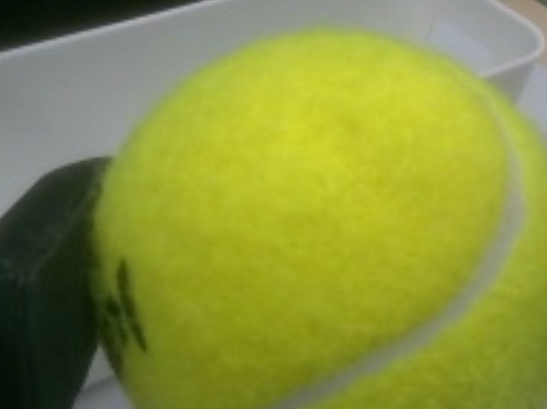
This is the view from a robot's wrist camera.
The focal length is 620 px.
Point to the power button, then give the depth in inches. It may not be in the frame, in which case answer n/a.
n/a

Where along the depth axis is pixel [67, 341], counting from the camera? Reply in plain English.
By my estimate, pixel [67, 341] is 2.9 in from the camera.

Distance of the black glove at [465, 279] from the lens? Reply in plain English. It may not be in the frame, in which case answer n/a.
n/a

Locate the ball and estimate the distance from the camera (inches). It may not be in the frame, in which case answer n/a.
[333, 253], 2.5 in

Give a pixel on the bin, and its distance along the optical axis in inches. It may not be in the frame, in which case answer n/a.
[90, 98], 9.9 in

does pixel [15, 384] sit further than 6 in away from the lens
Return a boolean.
false

